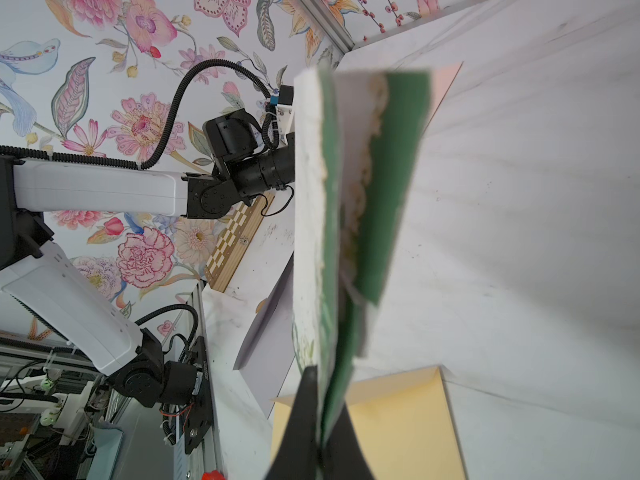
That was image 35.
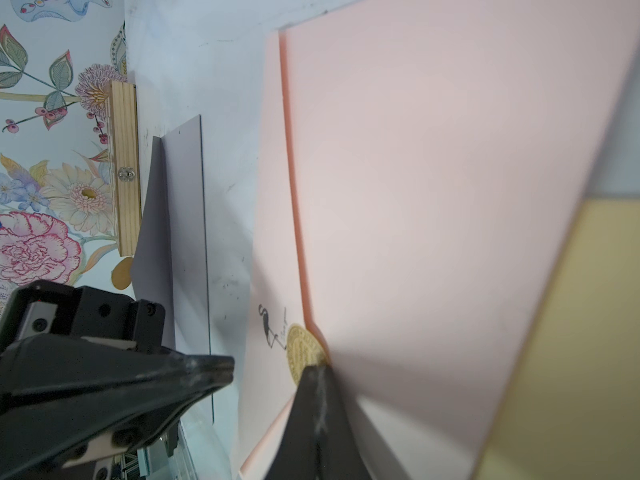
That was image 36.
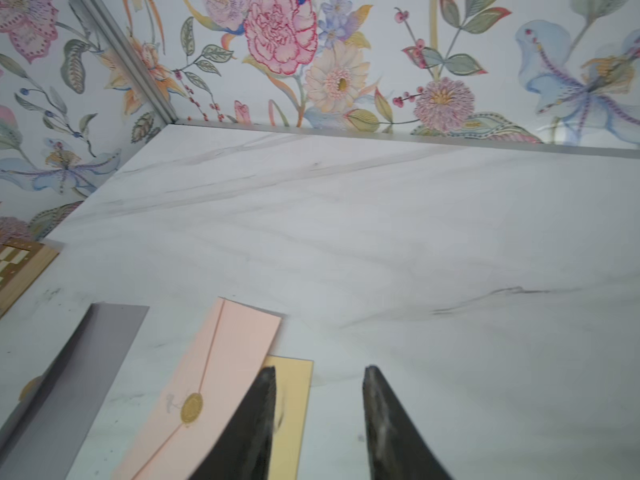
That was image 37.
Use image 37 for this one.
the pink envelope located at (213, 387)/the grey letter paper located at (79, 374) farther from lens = the grey letter paper
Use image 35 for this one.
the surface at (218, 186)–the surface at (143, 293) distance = 54 cm
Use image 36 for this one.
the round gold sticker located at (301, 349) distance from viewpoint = 11 cm
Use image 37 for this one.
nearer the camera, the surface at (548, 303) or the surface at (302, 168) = the surface at (548, 303)
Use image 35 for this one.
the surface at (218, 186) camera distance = 38 cm
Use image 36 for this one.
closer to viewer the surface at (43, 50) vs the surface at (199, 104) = the surface at (199, 104)
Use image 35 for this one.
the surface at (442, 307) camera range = 25 cm
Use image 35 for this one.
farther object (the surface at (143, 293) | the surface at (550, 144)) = the surface at (143, 293)
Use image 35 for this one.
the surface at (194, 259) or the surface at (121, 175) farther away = the surface at (194, 259)
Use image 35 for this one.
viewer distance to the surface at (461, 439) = 20 cm
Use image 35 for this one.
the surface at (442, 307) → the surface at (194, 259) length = 70 cm
